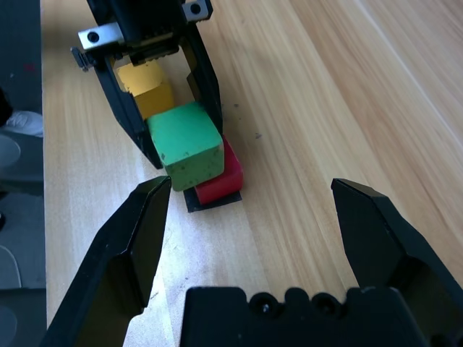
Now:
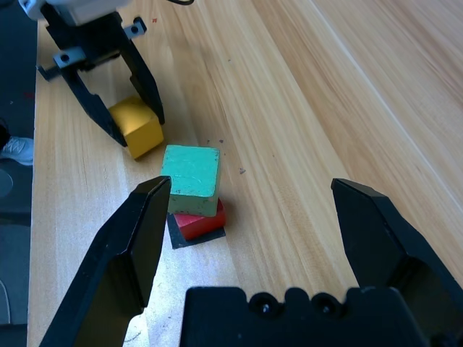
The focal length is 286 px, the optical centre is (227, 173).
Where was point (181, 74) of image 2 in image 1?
hidden
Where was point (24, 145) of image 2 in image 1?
[27, 119]
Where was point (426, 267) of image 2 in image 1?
on the gripper
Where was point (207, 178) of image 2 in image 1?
moved
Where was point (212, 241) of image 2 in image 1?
[228, 204]
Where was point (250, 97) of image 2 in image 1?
[265, 60]
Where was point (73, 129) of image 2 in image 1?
[82, 92]
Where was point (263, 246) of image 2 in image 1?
[280, 211]
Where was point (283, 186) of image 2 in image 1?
[300, 152]
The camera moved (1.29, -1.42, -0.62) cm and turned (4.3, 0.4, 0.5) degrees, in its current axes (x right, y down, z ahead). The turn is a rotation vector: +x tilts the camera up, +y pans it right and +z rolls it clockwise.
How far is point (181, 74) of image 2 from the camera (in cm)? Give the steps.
Same point in image 1: hidden, so can't triangulate
Depth ≈ 36.6 cm
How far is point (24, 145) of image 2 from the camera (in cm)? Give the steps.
Same point in image 1: (27, 119)
Lens distortion: small
Corrected for the turn = (27, 119) rotated by (-4.3, -0.4, -0.5) degrees = (26, 142)
Disparity in y = 142 − 145 = -3 px, too small to triangulate
Depth ≈ 111.4 cm
